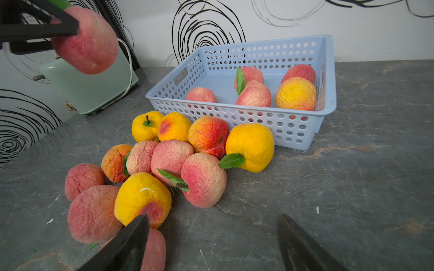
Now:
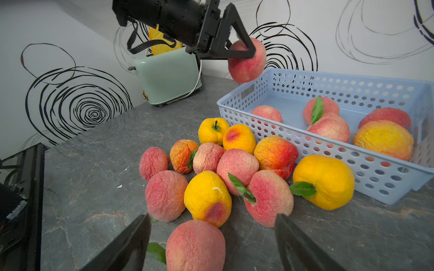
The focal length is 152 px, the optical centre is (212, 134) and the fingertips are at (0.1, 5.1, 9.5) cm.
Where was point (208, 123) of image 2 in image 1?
[139, 121]
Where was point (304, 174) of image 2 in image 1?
[231, 146]
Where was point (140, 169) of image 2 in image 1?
[66, 194]
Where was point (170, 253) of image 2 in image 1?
out of view
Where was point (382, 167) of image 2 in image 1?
[291, 120]
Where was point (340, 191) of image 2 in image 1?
[260, 153]
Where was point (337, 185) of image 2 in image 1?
[256, 148]
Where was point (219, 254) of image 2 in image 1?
[154, 255]
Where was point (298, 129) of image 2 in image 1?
[222, 104]
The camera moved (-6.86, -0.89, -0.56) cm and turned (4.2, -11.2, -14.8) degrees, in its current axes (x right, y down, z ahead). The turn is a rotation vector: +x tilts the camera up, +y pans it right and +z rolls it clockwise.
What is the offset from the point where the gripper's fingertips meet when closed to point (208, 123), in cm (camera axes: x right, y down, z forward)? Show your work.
In image 1: (139, 121)
Lens distortion: small
Without the rotation = (139, 121) rotated by (-4.2, 11.2, 14.8) degrees = (177, 119)
Disparity in x = 177 - 208 = -31 px
Pixels from centre = 177 - 212 = -35 px
Depth = (focal length · move right - pixels from centre · move ahead) / disparity = (152 · (-6.86) - (-35) · (-0.56)) / (-31) = (-1042.72 - 19.6) / (-31) = -1062.32 / (-31) = 34.3 cm
Right of the camera ≈ -1.0 cm
Down from the camera ≈ -2.3 cm
Offset = (right, down, depth) - fingertips = (-1.0, -2.3, 34.3) - (0.1, 5.1, 9.5) = (-1.1, -7.4, 24.8) cm
Between the fingers? no
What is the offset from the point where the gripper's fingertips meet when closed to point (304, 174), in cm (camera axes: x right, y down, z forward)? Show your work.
In image 1: (231, 146)
Lens distortion: small
Without the rotation = (231, 146) rotated by (-4.2, 11.2, 14.8) degrees = (257, 167)
Disparity in x = 257 - 304 = -47 px
Pixels from centre = 257 - 212 = 45 px
Depth = (focal length · move right - pixels from centre · move ahead) / disparity = (152 · (-6.86) - 45 · (-0.56)) / (-47) = (-1042.72 - (-25.2)) / (-47) = -1017.52 / (-47) = 21.6 cm
Right of the camera ≈ 13.1 cm
Down from the camera ≈ 5.3 cm
Offset = (right, down, depth) - fingertips = (13.1, 5.3, 21.6) - (0.1, 5.1, 9.5) = (13.0, 0.2, 12.1) cm
Between the fingers? no
